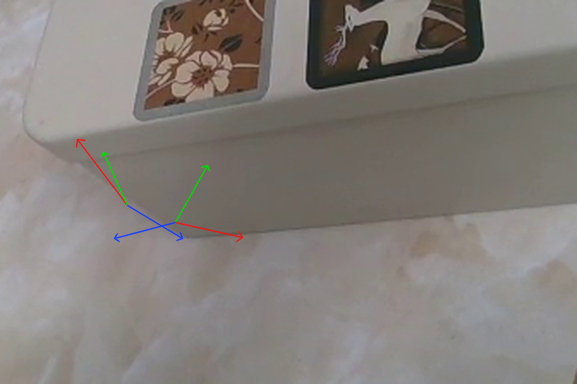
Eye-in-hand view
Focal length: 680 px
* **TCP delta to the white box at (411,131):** Right by 0.043 meters; up by 0.000 meters; forward by 0.080 meters
